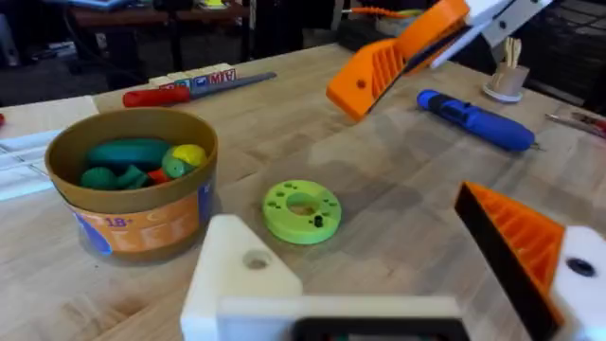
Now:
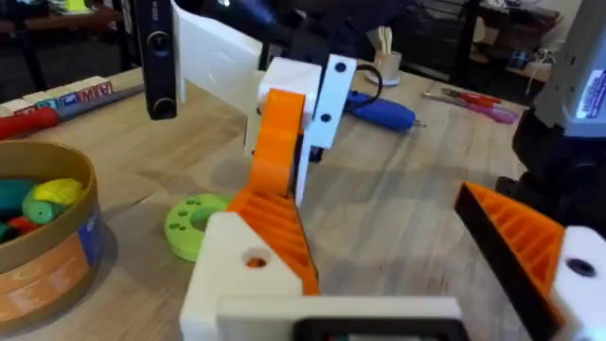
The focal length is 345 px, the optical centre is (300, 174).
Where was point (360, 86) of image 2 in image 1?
[474, 99]
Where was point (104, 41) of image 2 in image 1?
[230, 34]
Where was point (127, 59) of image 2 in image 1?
[246, 51]
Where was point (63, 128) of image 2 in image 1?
[193, 105]
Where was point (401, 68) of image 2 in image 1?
[525, 85]
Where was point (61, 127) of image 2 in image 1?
[191, 104]
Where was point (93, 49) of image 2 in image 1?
[219, 41]
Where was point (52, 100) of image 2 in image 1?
[188, 80]
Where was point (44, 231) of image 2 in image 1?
[174, 184]
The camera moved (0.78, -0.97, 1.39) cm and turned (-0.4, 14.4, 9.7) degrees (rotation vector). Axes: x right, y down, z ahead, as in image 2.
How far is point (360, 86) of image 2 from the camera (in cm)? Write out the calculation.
In image 1: (474, 99)
Lens distortion: small
Corrected for the turn = (474, 99) rotated by (0.4, -14.4, -9.7) degrees = (363, 84)
Parallax in x = 363 - 360 = 3 px, too small to triangulate
Estimated depth: about 78.3 cm
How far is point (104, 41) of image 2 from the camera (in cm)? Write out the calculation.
In image 1: (230, 34)
Lens distortion: small
Corrected for the turn = (230, 34) rotated by (0.4, -14.4, -9.7) degrees = (106, 40)
Parallax in x = 106 - 104 = 2 px, too small to triangulate
Estimated depth: about 323.5 cm
